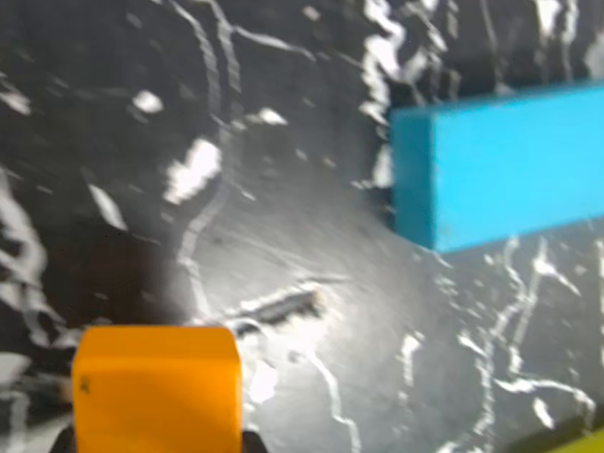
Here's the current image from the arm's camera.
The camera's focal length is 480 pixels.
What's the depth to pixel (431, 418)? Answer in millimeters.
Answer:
149
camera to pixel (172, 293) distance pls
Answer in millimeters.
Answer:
106
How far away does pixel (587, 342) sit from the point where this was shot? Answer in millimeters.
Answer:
167
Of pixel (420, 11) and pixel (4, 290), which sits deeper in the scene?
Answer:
pixel (420, 11)
